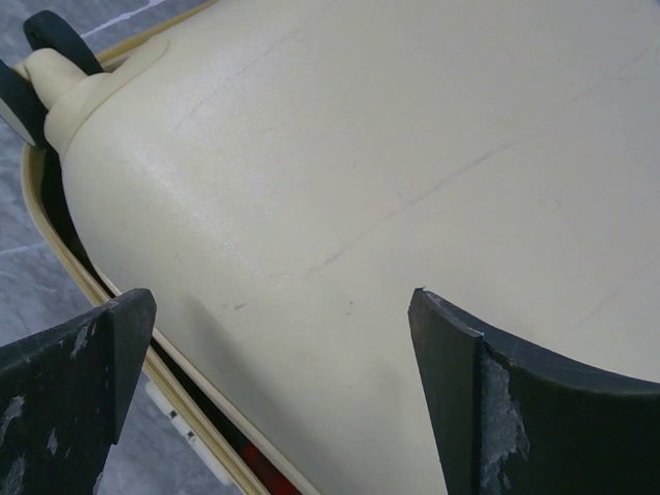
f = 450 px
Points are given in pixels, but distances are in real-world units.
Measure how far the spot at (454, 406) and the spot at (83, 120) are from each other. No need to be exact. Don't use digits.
one hundred seventy-eight millimetres

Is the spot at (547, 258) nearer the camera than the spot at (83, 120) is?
no

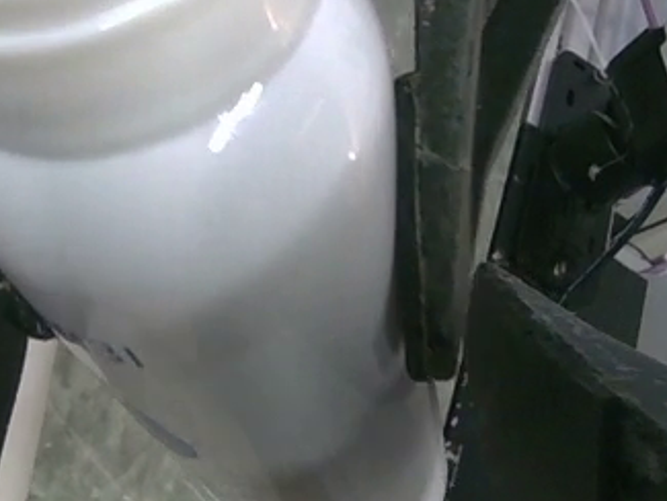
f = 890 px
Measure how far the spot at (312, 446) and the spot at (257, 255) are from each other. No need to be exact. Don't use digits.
thirty-eight millimetres

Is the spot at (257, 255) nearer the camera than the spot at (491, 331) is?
yes

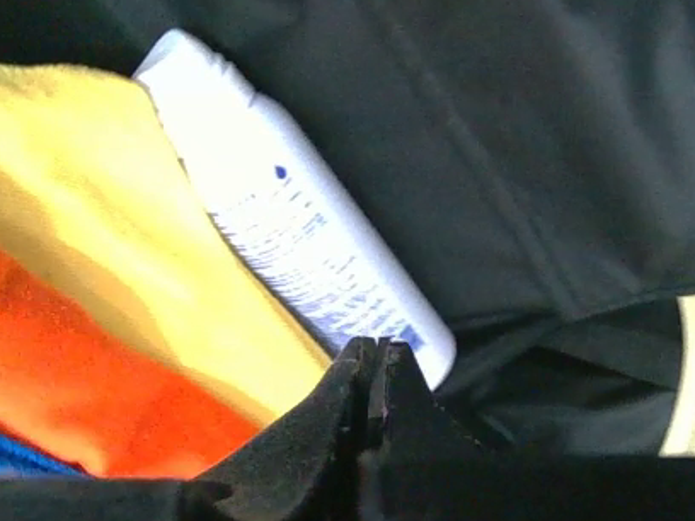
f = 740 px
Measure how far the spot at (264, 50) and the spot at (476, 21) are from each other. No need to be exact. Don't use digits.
sixty-eight millimetres

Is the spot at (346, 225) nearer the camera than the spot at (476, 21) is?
no

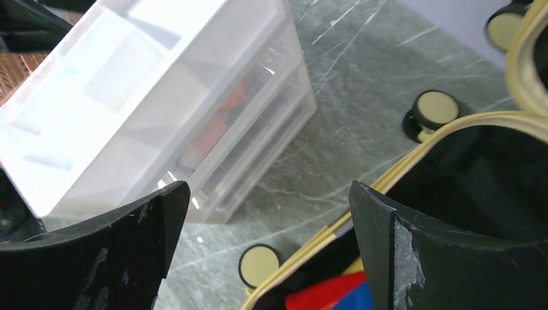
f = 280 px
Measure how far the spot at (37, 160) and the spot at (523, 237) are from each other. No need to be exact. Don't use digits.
four hundred seventy-three millimetres

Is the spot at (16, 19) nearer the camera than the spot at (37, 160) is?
no

